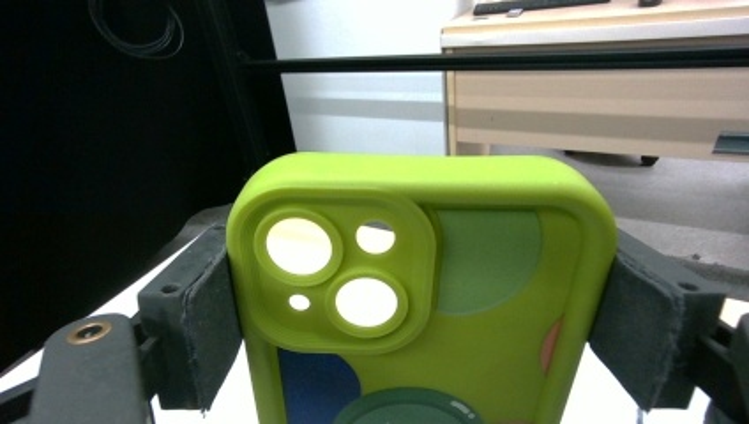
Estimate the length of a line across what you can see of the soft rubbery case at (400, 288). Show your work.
True size ≈ 7.5 cm
Opposite edges: (235, 288), (601, 288)
Size in pixels = 601 - 235 = 366 px
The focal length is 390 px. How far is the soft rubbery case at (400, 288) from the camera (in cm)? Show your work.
Depth = focal length · true size / size in pixels = 390 · 7.5 / 366 = 8.0 cm
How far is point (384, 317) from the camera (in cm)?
8.0
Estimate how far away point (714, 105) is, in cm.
106.3
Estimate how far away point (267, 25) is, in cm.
129.8
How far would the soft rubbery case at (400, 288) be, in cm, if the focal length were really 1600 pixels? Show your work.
Depth = focal length · true size / size in pixels = 1600 · 7.5 / 366 = 32.8 cm
